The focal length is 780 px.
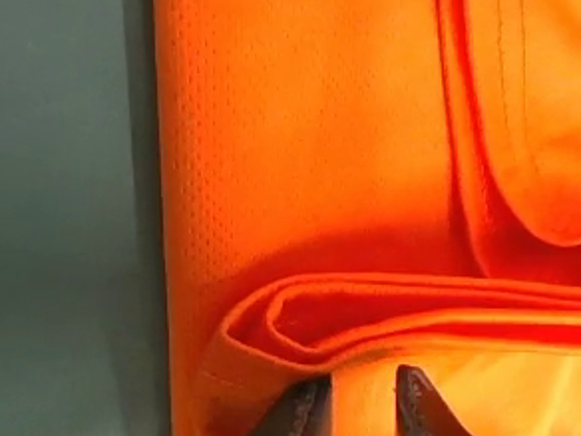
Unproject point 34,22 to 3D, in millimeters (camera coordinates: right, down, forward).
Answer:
(-35, -26, 112)

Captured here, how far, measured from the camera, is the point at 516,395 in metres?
0.201

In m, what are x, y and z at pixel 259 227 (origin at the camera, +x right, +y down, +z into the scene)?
(-0.005, 0.002, 0.140)

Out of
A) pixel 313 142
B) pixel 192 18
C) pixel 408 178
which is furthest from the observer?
pixel 408 178

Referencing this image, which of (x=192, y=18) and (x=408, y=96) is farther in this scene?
(x=408, y=96)

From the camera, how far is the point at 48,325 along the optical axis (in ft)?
0.413

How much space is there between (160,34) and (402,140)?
5.8cm

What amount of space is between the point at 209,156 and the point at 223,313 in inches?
1.13

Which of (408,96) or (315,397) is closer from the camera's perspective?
(315,397)

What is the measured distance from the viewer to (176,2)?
0.391 ft

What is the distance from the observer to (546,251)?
0.188 m

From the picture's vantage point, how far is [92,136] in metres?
0.121

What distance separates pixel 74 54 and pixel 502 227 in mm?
107

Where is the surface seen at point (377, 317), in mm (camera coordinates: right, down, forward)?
(18, 20, 155)

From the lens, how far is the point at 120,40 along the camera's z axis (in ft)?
0.393

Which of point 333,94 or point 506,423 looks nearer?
point 333,94

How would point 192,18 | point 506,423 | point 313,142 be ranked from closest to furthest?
1. point 192,18
2. point 313,142
3. point 506,423

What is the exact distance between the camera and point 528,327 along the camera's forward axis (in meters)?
0.172

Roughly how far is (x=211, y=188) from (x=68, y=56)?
0.098 ft

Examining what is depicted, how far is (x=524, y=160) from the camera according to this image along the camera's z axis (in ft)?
0.581

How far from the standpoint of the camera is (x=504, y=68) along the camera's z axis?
0.536 ft

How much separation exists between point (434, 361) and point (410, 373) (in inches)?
1.60
